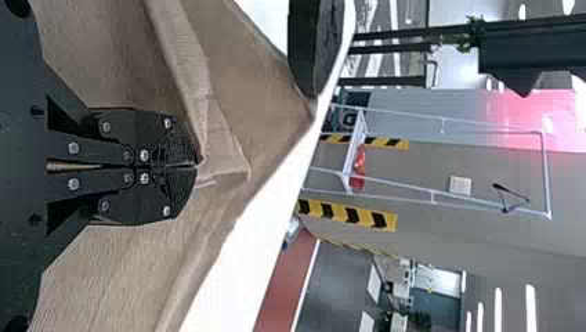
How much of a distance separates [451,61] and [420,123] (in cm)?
689.6

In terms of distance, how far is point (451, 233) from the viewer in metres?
1.85

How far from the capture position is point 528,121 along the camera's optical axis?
207.4 cm

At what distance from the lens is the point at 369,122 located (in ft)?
8.11

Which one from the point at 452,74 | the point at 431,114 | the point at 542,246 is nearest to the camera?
the point at 542,246

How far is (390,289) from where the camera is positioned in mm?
8351

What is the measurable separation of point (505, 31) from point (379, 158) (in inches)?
42.57

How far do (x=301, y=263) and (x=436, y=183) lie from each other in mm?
1404

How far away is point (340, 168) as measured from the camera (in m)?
2.35

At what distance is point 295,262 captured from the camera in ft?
8.59

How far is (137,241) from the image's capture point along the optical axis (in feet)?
0.75

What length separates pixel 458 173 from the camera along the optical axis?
2026 millimetres

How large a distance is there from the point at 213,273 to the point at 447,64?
909.5cm

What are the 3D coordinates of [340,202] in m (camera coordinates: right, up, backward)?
(0.315, -0.276, -2.188)

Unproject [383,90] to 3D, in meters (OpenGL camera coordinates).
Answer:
(0.754, 0.649, -2.624)

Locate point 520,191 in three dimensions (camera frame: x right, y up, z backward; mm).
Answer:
(1374, -166, -1832)

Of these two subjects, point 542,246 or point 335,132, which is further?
point 335,132

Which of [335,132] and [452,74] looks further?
[452,74]

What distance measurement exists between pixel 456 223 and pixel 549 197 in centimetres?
48.6

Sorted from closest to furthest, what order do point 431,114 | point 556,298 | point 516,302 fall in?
point 431,114 < point 556,298 < point 516,302

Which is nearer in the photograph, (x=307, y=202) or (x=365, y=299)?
(x=307, y=202)

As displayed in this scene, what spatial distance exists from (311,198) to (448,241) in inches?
38.18

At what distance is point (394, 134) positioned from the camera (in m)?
2.35
